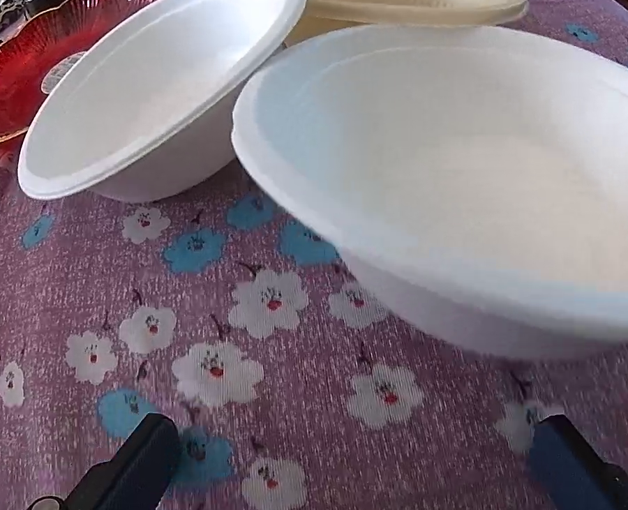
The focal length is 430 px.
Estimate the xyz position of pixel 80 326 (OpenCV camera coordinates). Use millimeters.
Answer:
(-81, 23, 132)

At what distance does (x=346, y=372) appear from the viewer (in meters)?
0.115

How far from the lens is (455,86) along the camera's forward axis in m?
0.138

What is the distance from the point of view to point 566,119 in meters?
0.131

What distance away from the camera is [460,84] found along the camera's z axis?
138mm

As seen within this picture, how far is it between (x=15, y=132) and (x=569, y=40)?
0.350 meters

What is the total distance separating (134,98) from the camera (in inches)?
7.55

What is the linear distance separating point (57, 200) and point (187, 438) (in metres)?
0.128

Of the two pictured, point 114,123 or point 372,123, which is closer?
point 372,123

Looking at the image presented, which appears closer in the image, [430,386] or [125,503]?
[125,503]

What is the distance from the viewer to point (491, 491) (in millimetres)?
92

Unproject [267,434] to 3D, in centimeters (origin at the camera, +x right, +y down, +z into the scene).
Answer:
(-1.3, 4.7, 10.7)

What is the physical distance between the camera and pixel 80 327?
0.131 meters

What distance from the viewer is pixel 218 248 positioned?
144mm

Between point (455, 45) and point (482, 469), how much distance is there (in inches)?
5.42

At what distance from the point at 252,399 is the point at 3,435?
94mm

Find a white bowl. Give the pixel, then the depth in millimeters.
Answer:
(502, 181), 131 millimeters

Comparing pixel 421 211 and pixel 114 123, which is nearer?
pixel 421 211
